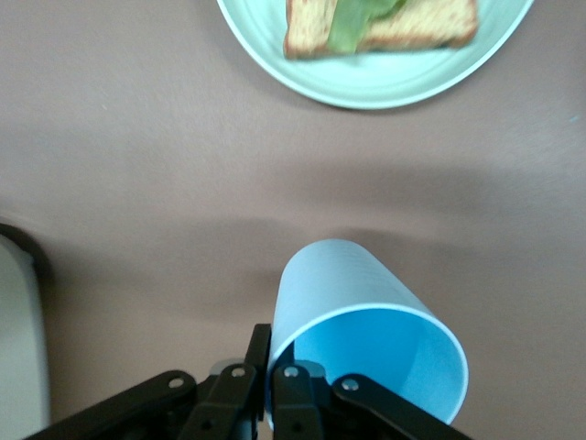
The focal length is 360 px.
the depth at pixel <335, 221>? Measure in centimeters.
roughly 26.1 cm
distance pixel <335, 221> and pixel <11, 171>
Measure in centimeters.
roughly 24.7 cm
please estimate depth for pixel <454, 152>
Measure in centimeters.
roughly 24.6 cm
